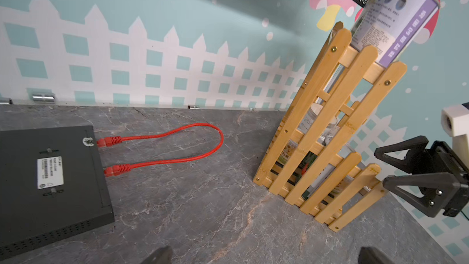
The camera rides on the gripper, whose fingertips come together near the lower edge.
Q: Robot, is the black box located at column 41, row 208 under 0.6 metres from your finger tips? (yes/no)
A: Yes.
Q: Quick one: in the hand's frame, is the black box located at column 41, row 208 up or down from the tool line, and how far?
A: Down: 0.064 metres.
